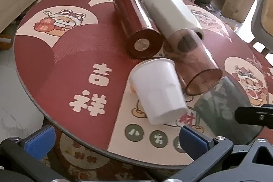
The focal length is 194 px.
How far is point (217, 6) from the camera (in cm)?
176.5
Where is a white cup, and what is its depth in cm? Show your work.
Position in the image: (157, 90)
Edge pixels: (138, 98), (180, 85)
Size in pixels = sqrt((180 - 138)^2 + (98 - 85)^2) = 44 px
True size: about 5.4 cm
Distance = focal length * true size / size in pixels = 194 * 5.4 / 44 = 23.8 cm
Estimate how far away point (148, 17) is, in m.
0.32
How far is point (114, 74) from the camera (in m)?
0.29
